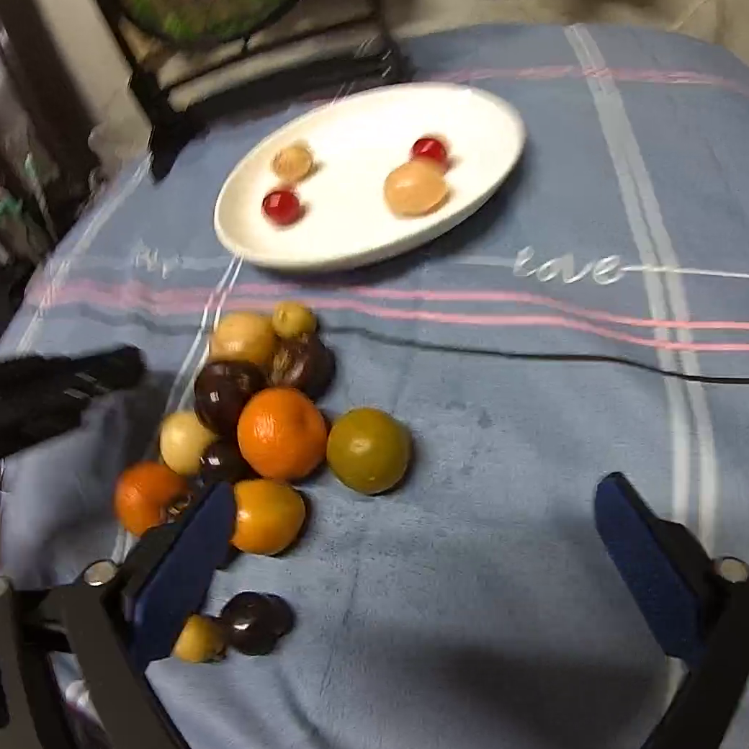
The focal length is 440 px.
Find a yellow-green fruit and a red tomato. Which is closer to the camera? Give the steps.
Yellow-green fruit: at (369, 447), depth ≈ 19.1 cm
Red tomato: at (281, 203), depth ≈ 32.0 cm
Compare the depths: 19.1 < 32.0
Closer: yellow-green fruit
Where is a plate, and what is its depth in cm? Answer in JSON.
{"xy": [361, 135], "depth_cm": 39.0}
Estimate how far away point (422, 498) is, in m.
0.200
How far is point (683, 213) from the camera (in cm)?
25.1
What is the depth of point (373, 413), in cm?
20.2
